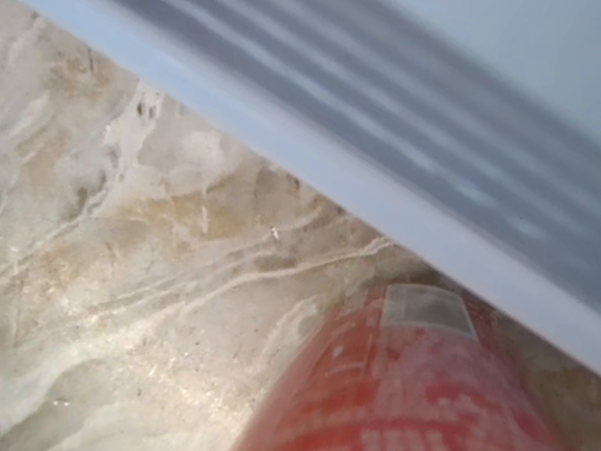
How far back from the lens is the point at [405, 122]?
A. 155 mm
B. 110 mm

A. 155 mm

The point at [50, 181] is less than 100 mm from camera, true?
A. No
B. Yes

A. No

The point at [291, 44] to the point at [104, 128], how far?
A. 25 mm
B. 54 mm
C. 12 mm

B. 54 mm

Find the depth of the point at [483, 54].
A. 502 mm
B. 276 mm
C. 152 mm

C. 152 mm

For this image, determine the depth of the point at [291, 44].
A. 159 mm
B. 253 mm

A. 159 mm

